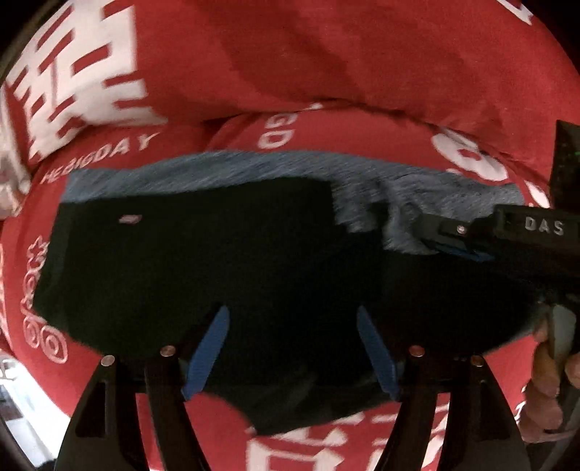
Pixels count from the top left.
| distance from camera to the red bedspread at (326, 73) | 6.8 inches |
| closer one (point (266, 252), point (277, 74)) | point (266, 252) |
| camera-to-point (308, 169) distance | 6.4 inches |
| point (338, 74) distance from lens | 6.8 inches |
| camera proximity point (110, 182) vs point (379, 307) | point (379, 307) |
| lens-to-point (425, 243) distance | 5.4 inches |
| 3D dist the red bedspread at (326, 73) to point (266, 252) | 7.4 inches |
